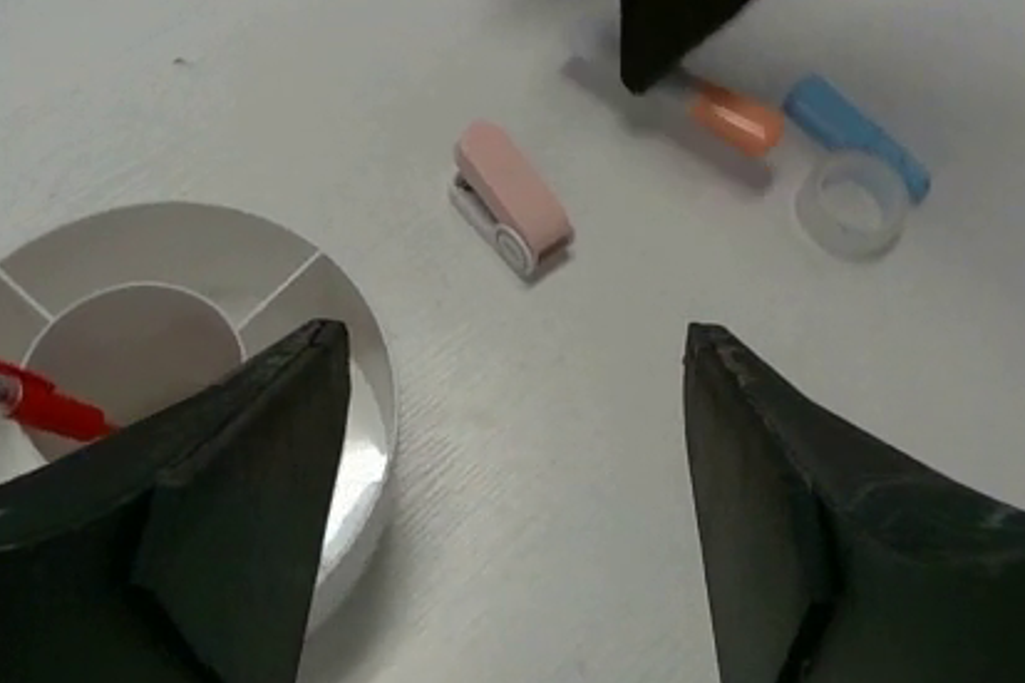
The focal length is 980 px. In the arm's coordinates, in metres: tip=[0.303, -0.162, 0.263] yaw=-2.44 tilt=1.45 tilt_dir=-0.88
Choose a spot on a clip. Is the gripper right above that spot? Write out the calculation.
Clip: pixel (502, 194)
Spot straight below the gripper: (461, 636)
Offset right in the picture ~ 0.007 m
Offset up in the picture ~ 0.171 m
Picture right, in the arm's axes = (cos(yaw), sin(yaw)) = (cos(-2.44), sin(-2.44)) = (-0.764, -0.645)
Picture up, in the arm's axes = (-sin(yaw), cos(yaw)) = (0.645, -0.764)
Move = offset right * picture right + offset up * picture up = 0.007 * (-0.764, -0.645) + 0.171 * (0.645, -0.764) = (0.105, -0.135) m
New position = tip + move = (0.303, -0.162) + (0.105, -0.135) = (0.408, -0.297) m
Distance to move = sqrt(0.105**2 + (-0.135)**2) = 0.171 m
Lined up (within 0.02 m)? 0.171 >= 0.02, so no
